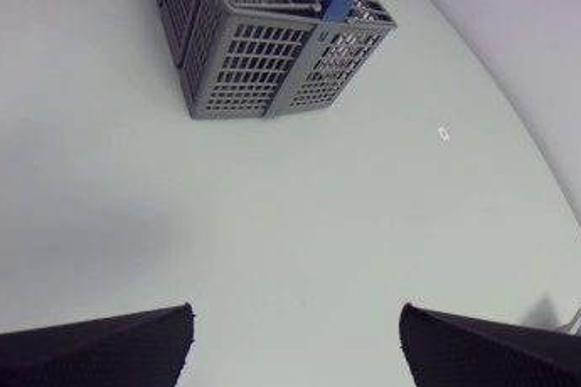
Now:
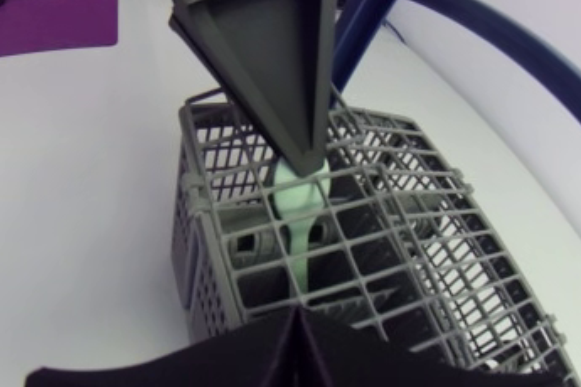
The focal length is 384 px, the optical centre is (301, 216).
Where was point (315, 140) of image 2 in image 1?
out of view
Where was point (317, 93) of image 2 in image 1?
out of view
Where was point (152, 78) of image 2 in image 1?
out of view
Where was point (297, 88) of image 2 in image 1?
out of view
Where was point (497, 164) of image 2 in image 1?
out of view
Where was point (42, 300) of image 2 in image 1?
[72, 5]
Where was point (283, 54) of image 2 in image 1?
out of view
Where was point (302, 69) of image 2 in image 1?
out of view
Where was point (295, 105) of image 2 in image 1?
out of view
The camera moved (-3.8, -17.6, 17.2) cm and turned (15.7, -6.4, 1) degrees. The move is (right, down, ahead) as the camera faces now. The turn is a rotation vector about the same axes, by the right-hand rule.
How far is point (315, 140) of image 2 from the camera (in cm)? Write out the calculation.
In image 1: out of view, so can't triangulate
Depth by eye ~ 13.6 cm
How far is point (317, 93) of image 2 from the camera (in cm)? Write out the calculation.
In image 1: out of view, so can't triangulate
Depth by eye ~ 12.4 cm
